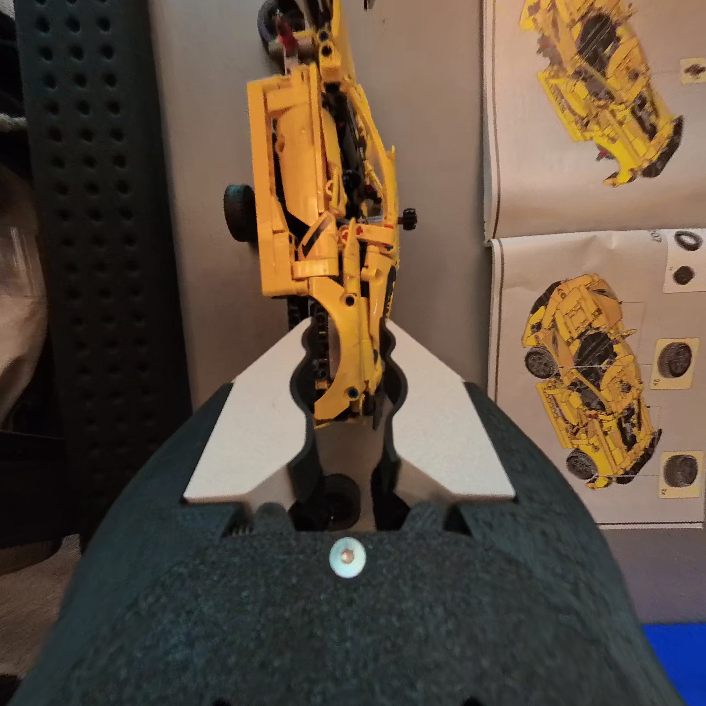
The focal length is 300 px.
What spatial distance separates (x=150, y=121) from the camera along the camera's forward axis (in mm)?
254

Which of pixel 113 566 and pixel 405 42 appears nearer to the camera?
pixel 113 566

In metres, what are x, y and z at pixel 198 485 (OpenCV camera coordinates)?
(-0.034, 0.029, 0.065)

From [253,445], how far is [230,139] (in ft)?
0.97

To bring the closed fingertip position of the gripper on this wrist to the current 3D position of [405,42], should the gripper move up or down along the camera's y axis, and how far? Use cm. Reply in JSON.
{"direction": "up", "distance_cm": 24.7}

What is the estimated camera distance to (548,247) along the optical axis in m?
0.24

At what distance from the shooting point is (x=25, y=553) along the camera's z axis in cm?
30.8

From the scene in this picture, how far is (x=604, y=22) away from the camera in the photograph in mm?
240

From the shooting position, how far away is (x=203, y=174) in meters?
0.26

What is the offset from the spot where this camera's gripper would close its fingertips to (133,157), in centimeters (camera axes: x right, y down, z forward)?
(-18.2, -14.8, 9.4)

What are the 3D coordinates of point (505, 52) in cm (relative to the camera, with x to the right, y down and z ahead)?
(12.6, -24.9, 24.5)

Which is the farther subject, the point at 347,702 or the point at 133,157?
the point at 133,157

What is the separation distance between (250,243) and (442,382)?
0.778 feet

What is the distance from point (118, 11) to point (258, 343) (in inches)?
11.38

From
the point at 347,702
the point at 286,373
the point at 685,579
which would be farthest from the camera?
the point at 685,579

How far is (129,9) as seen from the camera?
242mm

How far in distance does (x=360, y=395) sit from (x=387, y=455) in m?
0.08

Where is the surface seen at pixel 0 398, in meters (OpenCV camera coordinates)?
(-0.361, 0.046, 0.303)

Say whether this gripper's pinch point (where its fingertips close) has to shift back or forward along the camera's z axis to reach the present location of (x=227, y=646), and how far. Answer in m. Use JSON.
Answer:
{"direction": "back", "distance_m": 0.112}

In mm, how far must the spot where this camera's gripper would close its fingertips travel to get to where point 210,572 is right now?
118

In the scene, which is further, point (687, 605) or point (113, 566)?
point (687, 605)

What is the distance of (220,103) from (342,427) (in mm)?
308

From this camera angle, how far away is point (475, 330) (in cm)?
26.4

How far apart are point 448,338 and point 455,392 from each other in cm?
18.6

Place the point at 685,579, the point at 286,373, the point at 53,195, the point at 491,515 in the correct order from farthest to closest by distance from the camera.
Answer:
the point at 685,579 → the point at 53,195 → the point at 286,373 → the point at 491,515

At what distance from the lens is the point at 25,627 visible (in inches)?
40.45

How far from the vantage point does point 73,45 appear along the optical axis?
9.41 inches
